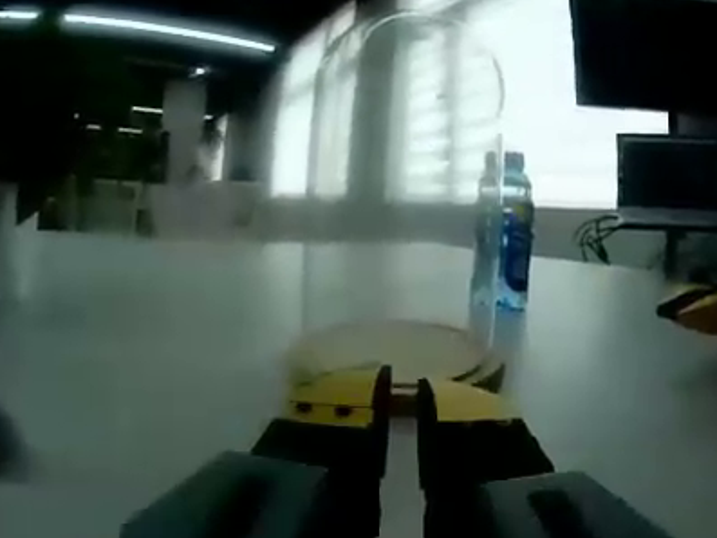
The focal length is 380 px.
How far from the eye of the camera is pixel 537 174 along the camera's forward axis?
4.938 ft

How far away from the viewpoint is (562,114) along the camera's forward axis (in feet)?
4.446

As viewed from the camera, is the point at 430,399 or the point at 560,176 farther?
the point at 560,176

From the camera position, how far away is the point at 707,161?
716 millimetres

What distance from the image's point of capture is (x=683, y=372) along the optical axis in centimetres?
23.5

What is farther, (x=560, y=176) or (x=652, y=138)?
(x=560, y=176)

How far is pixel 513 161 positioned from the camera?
1.574 ft

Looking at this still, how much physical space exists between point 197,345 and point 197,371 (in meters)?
0.055

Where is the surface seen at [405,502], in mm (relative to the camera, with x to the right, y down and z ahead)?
(17, 111, 154)

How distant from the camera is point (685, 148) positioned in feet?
2.475

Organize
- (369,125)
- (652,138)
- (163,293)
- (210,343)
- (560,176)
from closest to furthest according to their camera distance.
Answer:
(369,125) → (210,343) → (163,293) → (652,138) → (560,176)

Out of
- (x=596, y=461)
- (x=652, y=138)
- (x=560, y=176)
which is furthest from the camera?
(x=560, y=176)

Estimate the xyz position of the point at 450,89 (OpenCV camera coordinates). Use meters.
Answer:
(0.060, -0.120, 0.231)

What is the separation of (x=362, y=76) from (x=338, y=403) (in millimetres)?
211

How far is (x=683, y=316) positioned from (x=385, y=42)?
0.940 feet

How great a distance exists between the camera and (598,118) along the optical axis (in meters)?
1.213

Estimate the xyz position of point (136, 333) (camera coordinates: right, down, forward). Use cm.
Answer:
(-22.5, 7.2, 33.7)

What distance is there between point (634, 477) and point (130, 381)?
32.1cm

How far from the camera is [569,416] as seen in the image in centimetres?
21.6

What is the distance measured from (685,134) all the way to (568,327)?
3.013 ft

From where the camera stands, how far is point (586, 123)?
1.269 m

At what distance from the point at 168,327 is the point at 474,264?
1.016 ft
